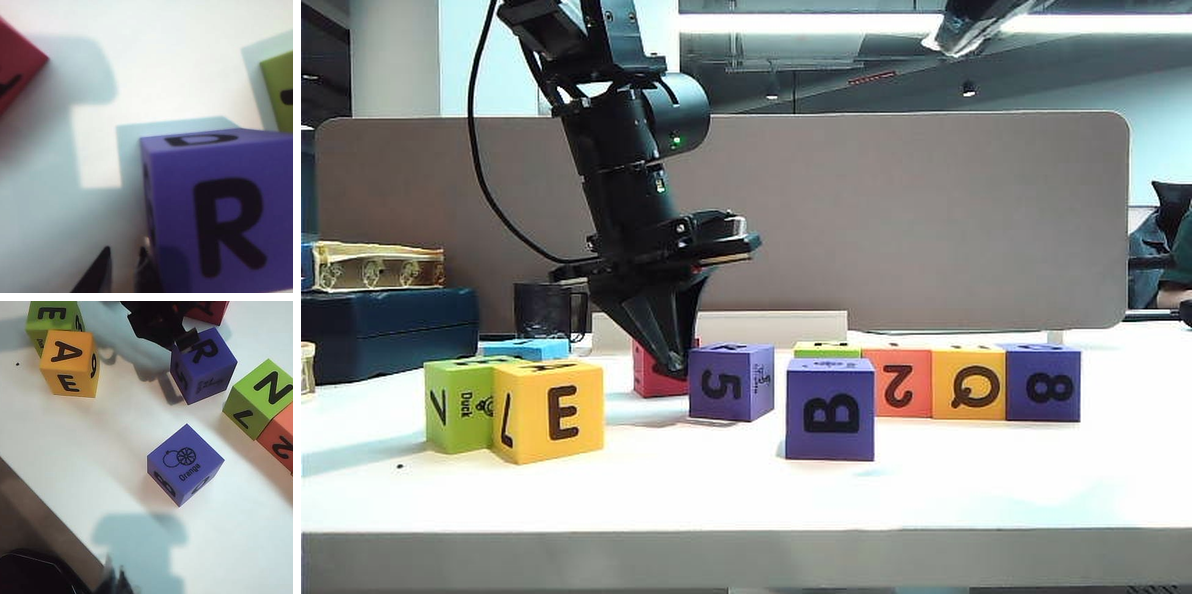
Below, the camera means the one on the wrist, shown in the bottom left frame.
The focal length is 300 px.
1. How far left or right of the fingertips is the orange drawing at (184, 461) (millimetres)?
42 mm to the right or so.
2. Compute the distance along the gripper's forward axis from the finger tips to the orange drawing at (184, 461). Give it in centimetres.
Looks like 17.8 cm.
